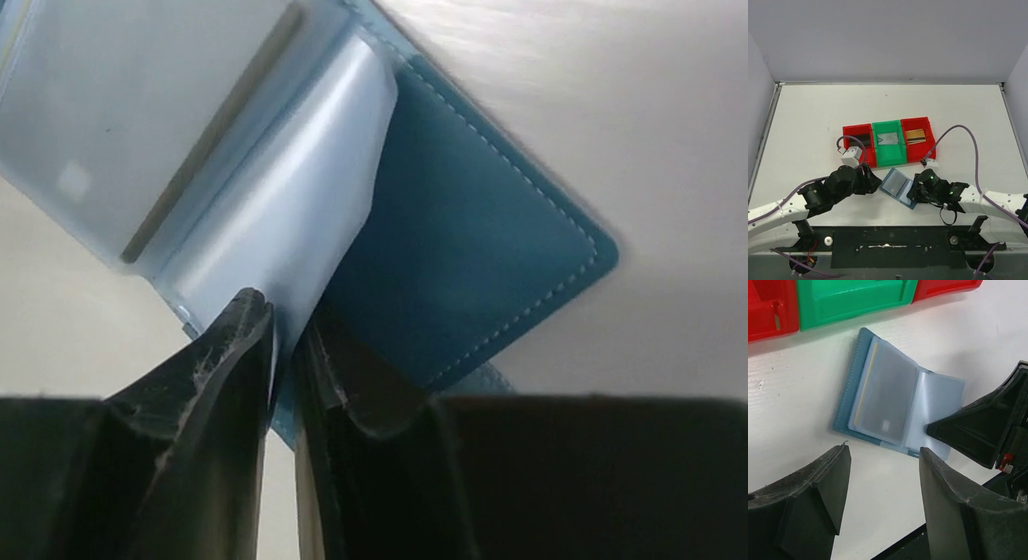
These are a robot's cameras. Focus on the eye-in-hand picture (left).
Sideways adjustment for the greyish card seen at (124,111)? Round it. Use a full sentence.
For the fingers to line up with the greyish card seen at (124,111), the hand should shift 4 centimetres left.
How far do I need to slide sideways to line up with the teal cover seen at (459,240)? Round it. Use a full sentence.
The side-to-side move that centers the gripper on the teal cover seen at (459,240) is 4 centimetres right.
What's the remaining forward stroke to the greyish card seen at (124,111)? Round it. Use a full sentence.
Along the gripper's pointing direction, the greyish card seen at (124,111) lies ahead of the fingertips by 4 centimetres.
